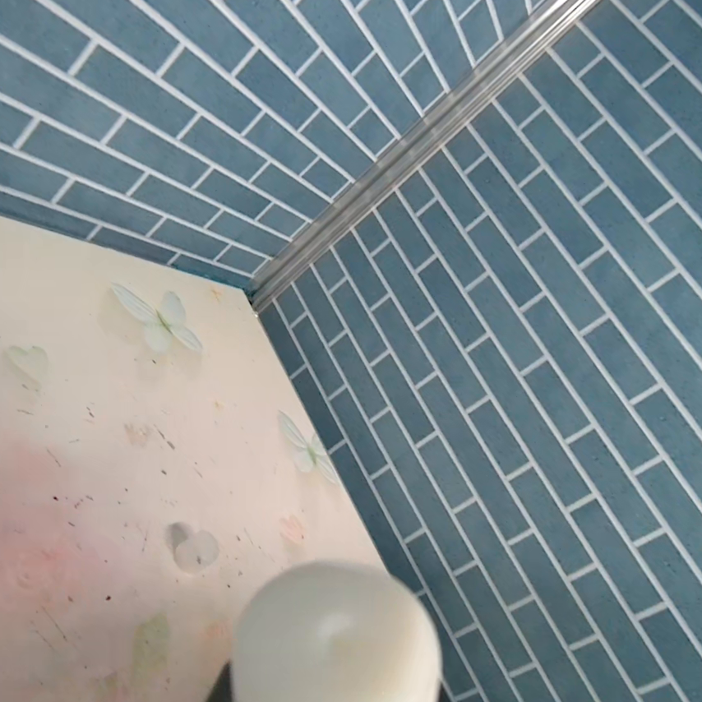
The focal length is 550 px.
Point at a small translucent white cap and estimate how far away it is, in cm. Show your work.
Location: (336, 667)
Opposite edges: (232, 653), (440, 661)
Apparent span = sqrt((440 - 232)^2 + (661 - 653)^2) = 208 px
Actual span ≈ 2.4 cm
Depth = focal length * actual span / apparent span = 550 * 2.4 / 208 = 6.3 cm
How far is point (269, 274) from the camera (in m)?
0.846
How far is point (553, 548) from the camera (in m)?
0.659
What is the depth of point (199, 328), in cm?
65.8
